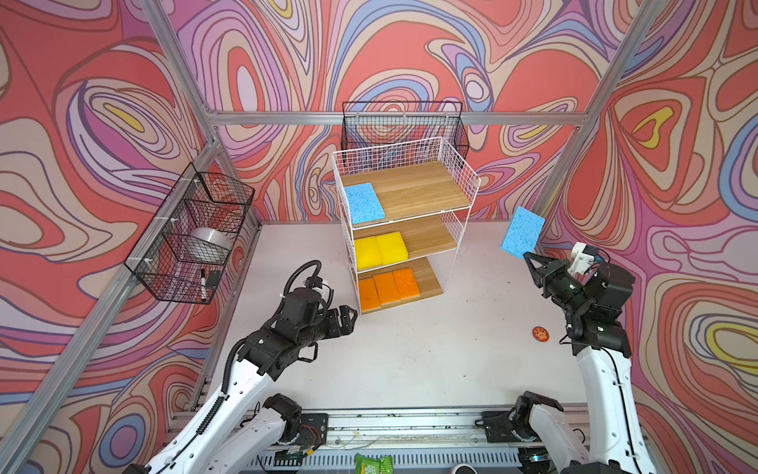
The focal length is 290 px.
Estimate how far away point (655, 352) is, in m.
0.70
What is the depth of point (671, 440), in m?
0.68
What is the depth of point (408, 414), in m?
0.78
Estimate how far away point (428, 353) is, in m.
0.88
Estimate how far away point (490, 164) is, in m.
1.08
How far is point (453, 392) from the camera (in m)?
0.81
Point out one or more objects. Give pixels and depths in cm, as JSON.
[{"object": "orange sponge with pale back", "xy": [370, 301], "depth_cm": 96.2}, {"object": "orange sponge", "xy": [406, 280], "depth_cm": 101.0}, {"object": "yellow sponge near shelf", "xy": [368, 254], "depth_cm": 77.9}, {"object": "yellow sponge", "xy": [391, 246], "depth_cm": 79.4}, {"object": "red star button badge", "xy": [538, 332], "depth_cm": 92.4}]
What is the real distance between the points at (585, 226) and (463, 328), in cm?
52.6
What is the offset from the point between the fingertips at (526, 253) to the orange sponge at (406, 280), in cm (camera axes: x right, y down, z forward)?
-27.8, 9.8, 28.7
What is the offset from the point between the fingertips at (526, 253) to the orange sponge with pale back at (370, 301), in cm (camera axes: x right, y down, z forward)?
-40.0, 16.2, 23.8
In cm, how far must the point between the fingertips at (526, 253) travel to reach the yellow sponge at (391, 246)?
34.3
